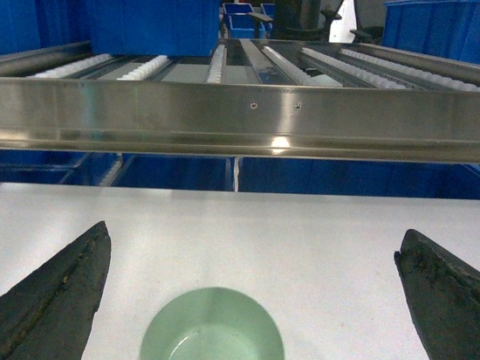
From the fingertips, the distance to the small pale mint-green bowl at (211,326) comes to 29.1 cm.
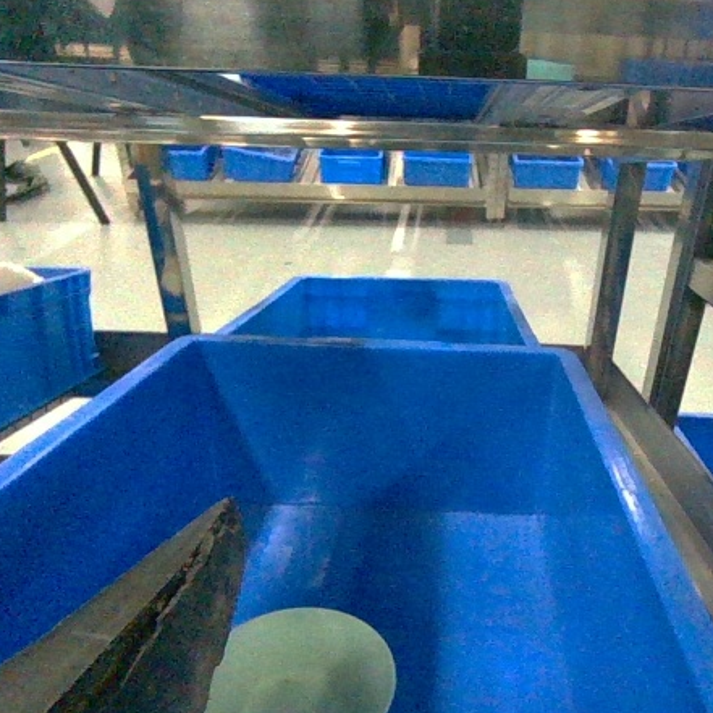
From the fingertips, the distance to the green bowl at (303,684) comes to 39.2 cm.
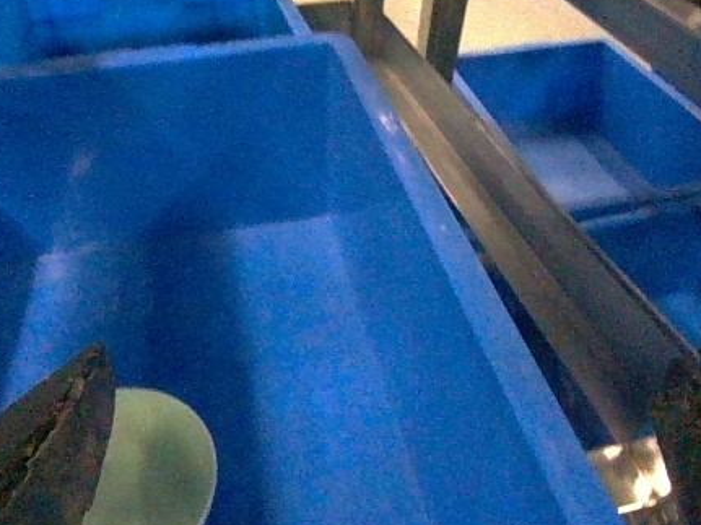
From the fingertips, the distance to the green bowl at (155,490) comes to 33.8 cm.
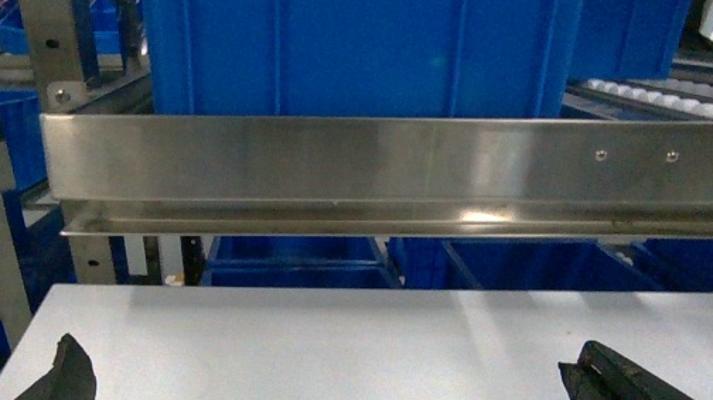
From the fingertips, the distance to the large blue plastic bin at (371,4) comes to 37.7 cm.
